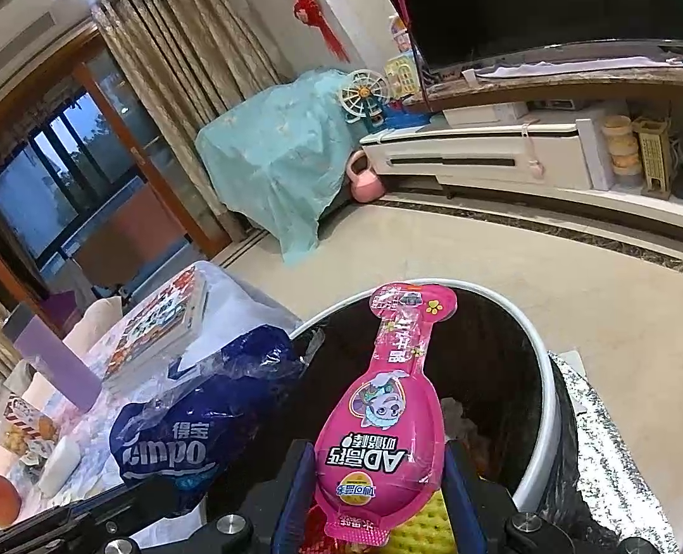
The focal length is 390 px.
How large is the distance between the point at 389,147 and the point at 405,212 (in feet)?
1.005

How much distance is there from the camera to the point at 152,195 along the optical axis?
3.541 m

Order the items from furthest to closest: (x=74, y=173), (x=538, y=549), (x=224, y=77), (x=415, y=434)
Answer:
(x=74, y=173), (x=224, y=77), (x=415, y=434), (x=538, y=549)

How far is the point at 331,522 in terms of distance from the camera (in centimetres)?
9.5

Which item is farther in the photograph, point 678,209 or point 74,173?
point 74,173

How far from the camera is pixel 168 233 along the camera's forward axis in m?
3.687

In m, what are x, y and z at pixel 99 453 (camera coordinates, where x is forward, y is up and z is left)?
(0.358, -0.188, 0.291)

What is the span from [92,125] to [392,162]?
3.225 metres

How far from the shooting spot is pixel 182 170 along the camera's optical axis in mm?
2608

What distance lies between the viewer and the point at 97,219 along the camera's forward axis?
11.162ft

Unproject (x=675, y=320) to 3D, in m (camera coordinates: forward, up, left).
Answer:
(0.596, -0.053, -0.699)

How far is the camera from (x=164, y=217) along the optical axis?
363.3 centimetres

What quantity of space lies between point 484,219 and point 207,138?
1779 millimetres

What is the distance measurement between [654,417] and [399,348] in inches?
25.71

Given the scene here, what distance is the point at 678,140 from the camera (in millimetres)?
700

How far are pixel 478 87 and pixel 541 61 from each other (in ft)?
0.755

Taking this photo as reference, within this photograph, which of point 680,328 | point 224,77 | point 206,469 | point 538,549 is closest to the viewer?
point 538,549

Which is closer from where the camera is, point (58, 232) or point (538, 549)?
point (538, 549)

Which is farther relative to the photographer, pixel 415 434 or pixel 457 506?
pixel 415 434

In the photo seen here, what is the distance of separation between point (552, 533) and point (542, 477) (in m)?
0.055

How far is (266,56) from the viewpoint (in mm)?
2502

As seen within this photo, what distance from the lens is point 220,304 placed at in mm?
482

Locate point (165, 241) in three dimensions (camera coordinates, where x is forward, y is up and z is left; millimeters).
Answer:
(3690, 422, 1784)
